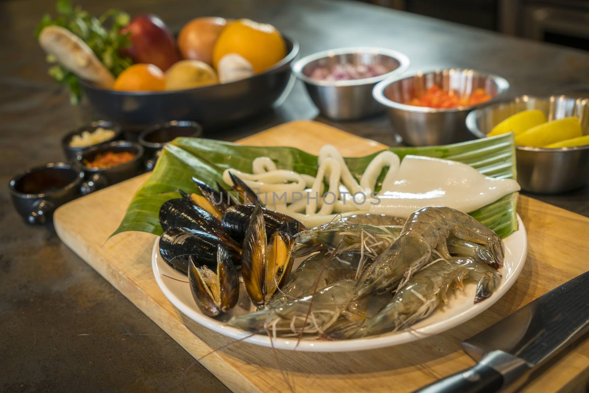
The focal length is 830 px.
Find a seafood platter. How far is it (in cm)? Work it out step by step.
Pixel: (332, 243)
Endpoints: (117, 231), (524, 240)
Apparent size = √((524 − 117)² + (240 − 231)²) = 407 px
Real size ≈ 31.0 cm
Depth = focal length × real size / apparent size = 830 × 31.0 / 407 = 63.2 cm
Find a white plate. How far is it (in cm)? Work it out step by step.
Pixel: (420, 330)
Endpoints: (172, 303), (508, 288)
Apparent size = √((508 − 172)² + (303 − 288)²) = 336 px
Real size ≈ 23.7 cm
Depth = focal length × real size / apparent size = 830 × 23.7 / 336 = 58.5 cm
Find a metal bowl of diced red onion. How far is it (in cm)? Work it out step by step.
Pixel: (347, 79)
Endpoints: (306, 87), (408, 67)
Apparent size = √((408 − 306)² + (87 − 67)²) = 104 px
Real size ≈ 12.1 cm
Depth = focal length × real size / apparent size = 830 × 12.1 / 104 = 96.6 cm
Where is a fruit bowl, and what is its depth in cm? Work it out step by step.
Pixel: (197, 99)
Endpoints: (98, 111), (290, 86)
Apparent size = √((290 − 98)² + (111 − 86)²) = 194 px
Real size ≈ 21.7 cm
Depth = focal length × real size / apparent size = 830 × 21.7 / 194 = 92.8 cm
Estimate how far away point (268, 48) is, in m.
0.978
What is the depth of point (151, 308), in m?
0.664
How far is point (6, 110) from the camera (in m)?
1.153
